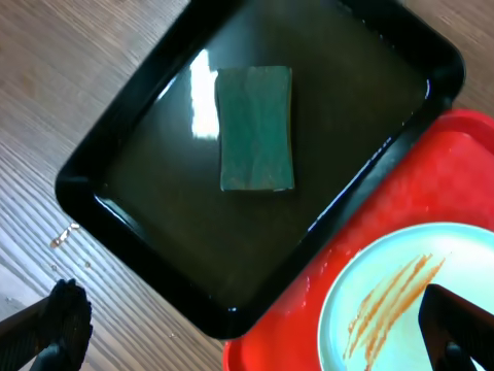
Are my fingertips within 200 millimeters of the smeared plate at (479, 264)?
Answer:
no
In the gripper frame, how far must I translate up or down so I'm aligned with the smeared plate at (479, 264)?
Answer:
down 10 centimeters
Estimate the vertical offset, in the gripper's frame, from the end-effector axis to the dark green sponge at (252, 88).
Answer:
up 3 centimeters
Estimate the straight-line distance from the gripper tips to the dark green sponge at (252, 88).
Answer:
19 centimeters
